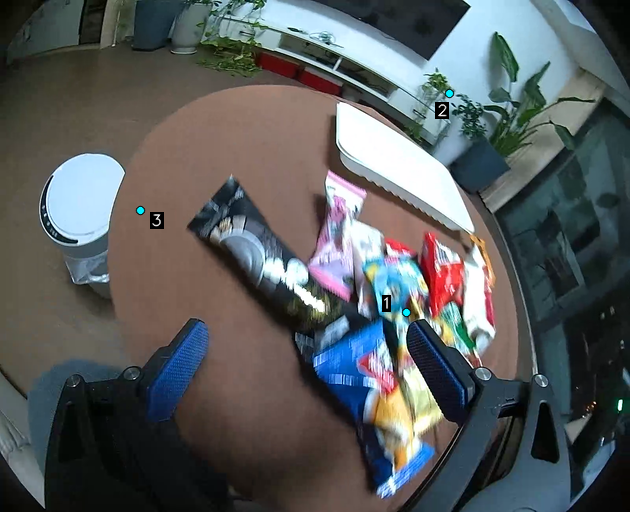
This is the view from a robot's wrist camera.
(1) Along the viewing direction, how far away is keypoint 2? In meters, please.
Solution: Roughly 1.508 meters.
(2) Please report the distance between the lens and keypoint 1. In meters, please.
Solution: Maybe 0.170 meters.
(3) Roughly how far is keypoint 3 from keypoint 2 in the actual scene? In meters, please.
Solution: Roughly 2.325 meters in a straight line.
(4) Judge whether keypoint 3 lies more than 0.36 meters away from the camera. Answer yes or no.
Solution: no
